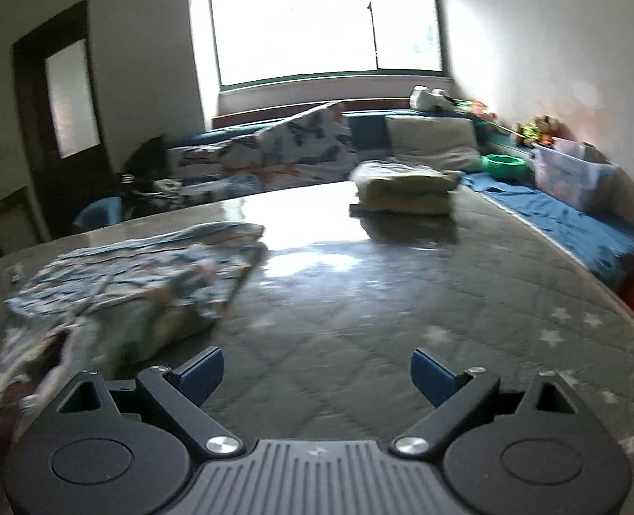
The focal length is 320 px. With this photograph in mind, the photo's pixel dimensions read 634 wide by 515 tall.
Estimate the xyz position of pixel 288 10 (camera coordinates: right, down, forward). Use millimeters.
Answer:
(-241, -2170, 2200)

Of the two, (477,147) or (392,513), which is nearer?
(392,513)

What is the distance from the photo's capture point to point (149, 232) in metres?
0.516

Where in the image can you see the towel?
(122, 289)

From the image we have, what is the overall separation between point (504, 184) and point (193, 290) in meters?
1.715

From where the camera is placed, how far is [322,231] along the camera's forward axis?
425 mm

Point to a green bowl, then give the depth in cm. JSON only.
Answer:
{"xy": [501, 163], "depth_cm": 153.5}

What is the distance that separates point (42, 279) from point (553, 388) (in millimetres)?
610

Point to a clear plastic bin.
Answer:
[571,174]

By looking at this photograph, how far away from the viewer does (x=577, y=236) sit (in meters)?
0.947

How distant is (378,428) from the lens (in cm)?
17.1

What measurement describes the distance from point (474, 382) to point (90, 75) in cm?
265.2

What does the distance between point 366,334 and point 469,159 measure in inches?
74.05

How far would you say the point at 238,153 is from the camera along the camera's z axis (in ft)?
5.959

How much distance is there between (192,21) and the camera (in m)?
1.593

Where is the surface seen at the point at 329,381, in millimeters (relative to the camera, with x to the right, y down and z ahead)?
(9, 84, 209)

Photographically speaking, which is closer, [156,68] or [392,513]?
[392,513]

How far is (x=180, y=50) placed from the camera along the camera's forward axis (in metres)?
1.678

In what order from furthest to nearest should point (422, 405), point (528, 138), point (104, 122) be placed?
point (104, 122)
point (528, 138)
point (422, 405)

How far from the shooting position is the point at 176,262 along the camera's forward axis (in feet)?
1.250
